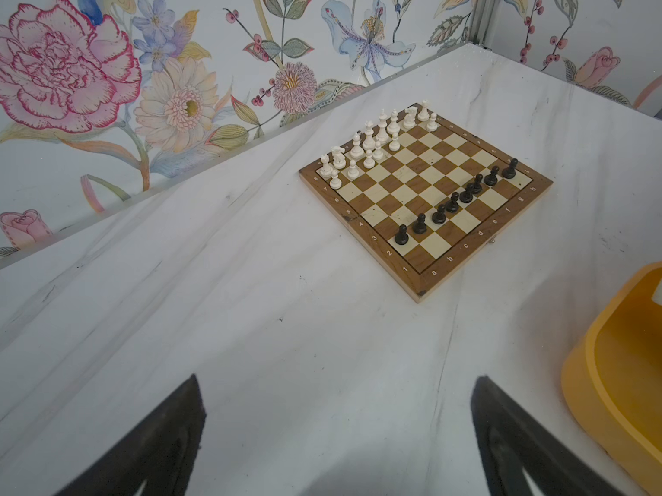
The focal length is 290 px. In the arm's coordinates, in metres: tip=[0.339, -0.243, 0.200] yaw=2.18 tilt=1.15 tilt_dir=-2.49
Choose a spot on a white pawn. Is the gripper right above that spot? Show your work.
White pawn: pixel (357, 153)
Going straight down, the gripper lands at: (354, 448)
Offset right in the picture ≈ 0.019 m
Offset up in the picture ≈ 0.327 m
Picture right, in the arm's axes = (cos(yaw), sin(yaw)) = (cos(2.18), sin(2.18)) = (-0.572, 0.820)
Picture up, in the arm's axes = (-sin(yaw), cos(yaw)) = (-0.820, -0.572)
Move = offset right × picture right + offset up × picture up = 0.019 × (-0.572, 0.820) + 0.327 × (-0.820, -0.572) = (-0.279, -0.171) m
New position = tip + move = (0.339, -0.243) + (-0.279, -0.171) = (0.060, -0.414) m
Distance to move = √((-0.279)² + (-0.171)²) = 0.327 m
Lined up (within 0.02 m)? 0.327 ≥ 0.02, so no
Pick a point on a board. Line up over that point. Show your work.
Board: pixel (438, 160)
Going straight down, the gripper lands at: (354, 448)
Offset right in the picture ≈ 0.132 m
Offset up in the picture ≈ 0.308 m
Picture right, in the arm's axes = (cos(yaw), sin(yaw)) = (cos(2.18), sin(2.18)) = (-0.572, 0.820)
Picture up, in the arm's axes = (-sin(yaw), cos(yaw)) = (-0.820, -0.572)
Move = offset right × picture right + offset up × picture up = 0.132 × (-0.572, 0.820) + 0.308 × (-0.820, -0.572) = (-0.328, -0.068) m
New position = tip + move = (0.339, -0.243) + (-0.328, -0.068) = (0.011, -0.311) m
Distance to move = √((-0.328)² + (-0.068)²) = 0.335 m
Lined up before moving (within 0.02 m)? 0.335 ≥ 0.02, so no
